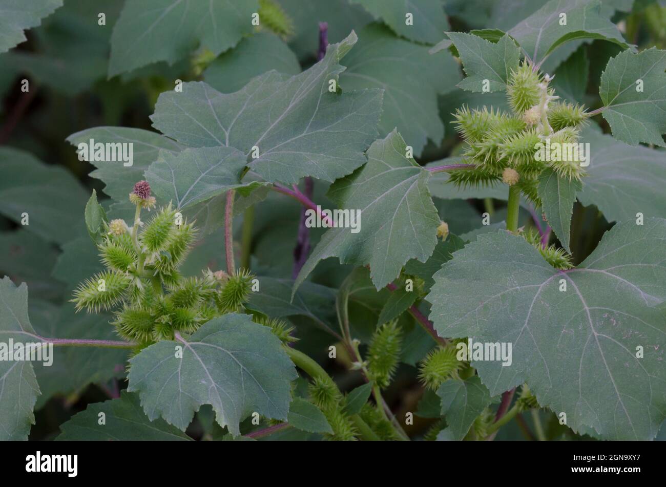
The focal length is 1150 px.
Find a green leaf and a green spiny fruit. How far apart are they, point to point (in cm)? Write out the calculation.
Green leaf: at (279, 120), depth ≈ 46.9 cm
Green spiny fruit: at (384, 353), depth ≈ 46.8 cm
Gap in the image plane ≈ 10.4 cm
Depth gap = 46.9 - 46.8 = 0.1 cm
Straight-line distance = sqrt(gap in the image plane^2 + depth gap^2) = sqrt(10.4^2 + 0.1^2) = 10.4 cm
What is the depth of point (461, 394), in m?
0.431
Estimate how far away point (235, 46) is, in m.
0.586
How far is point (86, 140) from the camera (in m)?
0.488
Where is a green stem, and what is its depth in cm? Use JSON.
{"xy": [324, 375], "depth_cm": 44.7}
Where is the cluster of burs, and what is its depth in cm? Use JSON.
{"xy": [155, 277], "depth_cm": 41.9}
